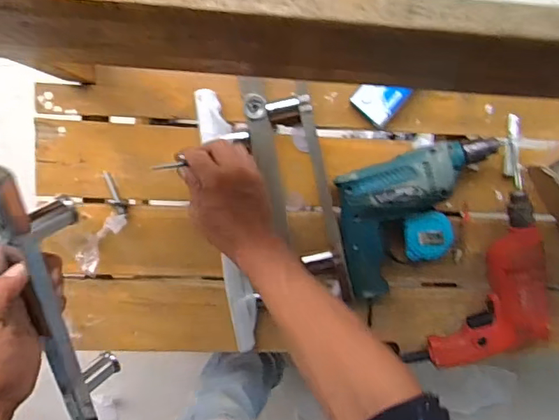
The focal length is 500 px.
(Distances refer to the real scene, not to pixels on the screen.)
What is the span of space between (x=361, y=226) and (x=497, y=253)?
7.41 inches

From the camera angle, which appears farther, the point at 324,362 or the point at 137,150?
the point at 137,150

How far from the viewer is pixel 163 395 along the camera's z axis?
1171 millimetres

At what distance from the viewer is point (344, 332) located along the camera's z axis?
0.441 m

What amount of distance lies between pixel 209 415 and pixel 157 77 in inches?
18.12

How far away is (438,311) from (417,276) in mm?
68

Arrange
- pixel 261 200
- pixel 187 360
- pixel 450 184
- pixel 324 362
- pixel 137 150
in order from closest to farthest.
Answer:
pixel 324 362 < pixel 261 200 < pixel 450 184 < pixel 137 150 < pixel 187 360

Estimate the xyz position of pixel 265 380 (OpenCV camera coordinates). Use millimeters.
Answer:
(-21, 310, 899)

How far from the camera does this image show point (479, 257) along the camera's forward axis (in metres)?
0.668

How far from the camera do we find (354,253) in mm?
634

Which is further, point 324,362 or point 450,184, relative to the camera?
point 450,184

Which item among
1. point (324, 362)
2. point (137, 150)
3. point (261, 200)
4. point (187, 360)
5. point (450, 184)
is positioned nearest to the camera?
point (324, 362)

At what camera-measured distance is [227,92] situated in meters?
0.627

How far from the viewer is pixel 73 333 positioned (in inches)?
26.54

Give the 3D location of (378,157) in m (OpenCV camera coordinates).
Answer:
(0.138, -0.070, 0.662)

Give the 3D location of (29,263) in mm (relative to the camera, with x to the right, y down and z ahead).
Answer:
(-204, 45, 430)

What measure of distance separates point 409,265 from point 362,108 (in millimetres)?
224

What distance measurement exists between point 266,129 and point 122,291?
0.287 m

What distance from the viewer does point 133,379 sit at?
1.171 m

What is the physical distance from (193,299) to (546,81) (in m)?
0.499

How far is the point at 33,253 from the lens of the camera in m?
0.432

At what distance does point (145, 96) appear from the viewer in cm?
64.7

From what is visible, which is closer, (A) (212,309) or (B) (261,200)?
(B) (261,200)
